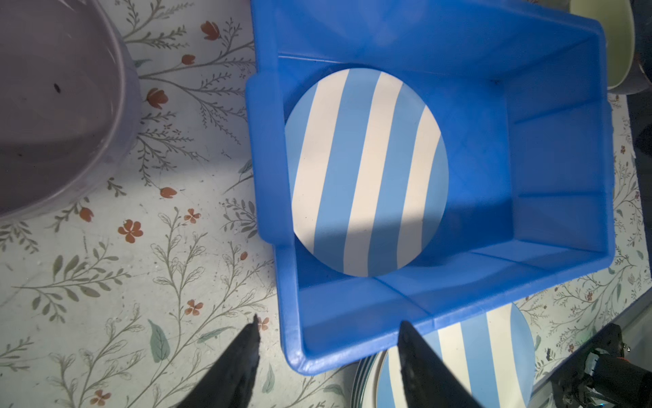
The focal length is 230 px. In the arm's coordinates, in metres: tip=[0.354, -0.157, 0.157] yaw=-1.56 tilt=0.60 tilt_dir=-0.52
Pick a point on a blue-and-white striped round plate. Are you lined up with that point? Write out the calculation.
Blue-and-white striped round plate: pixel (367, 162)
Going straight down, the gripper lands at: (300, 299)
Gap right in the picture ≈ 0.093 m
Gap up in the picture ≈ 0.099 m
Picture right, in the arm's axes = (cos(yaw), sin(yaw)) = (cos(-1.56), sin(-1.56)) = (0.011, -1.000)
Picture up, in the arm's axes = (-sin(yaw), cos(yaw)) = (1.000, 0.011)
Move = gap right × picture right + gap up × picture up = 0.093 × (0.011, -1.000) + 0.099 × (1.000, 0.011) = (0.100, -0.092) m
New position = tip + move = (0.354, -0.157) + (0.100, -0.092) = (0.454, -0.249) m
Length of the move = √(0.100² + (-0.092)²) = 0.136 m
Lined up (within 0.02 m)? 0.136 ≥ 0.02, so no
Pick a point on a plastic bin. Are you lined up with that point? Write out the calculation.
Plastic bin: pixel (503, 64)
Going straight down, the gripper lands at: (300, 299)
Gap right in the picture ≈ 0.266 m
Gap up in the picture ≈ 0.217 m
Picture right, in the arm's axes = (cos(yaw), sin(yaw)) = (cos(-1.56), sin(-1.56)) = (0.011, -1.000)
Picture up, in the arm's axes = (-sin(yaw), cos(yaw)) = (1.000, 0.011)
Move = gap right × picture right + gap up × picture up = 0.266 × (0.011, -1.000) + 0.217 × (1.000, 0.011) = (0.220, -0.264) m
New position = tip + move = (0.354, -0.157) + (0.220, -0.264) = (0.574, -0.421) m
Length of the move = √(0.220² + (-0.264)²) = 0.344 m
Lined up (within 0.02 m)? 0.344 ≥ 0.02, so no
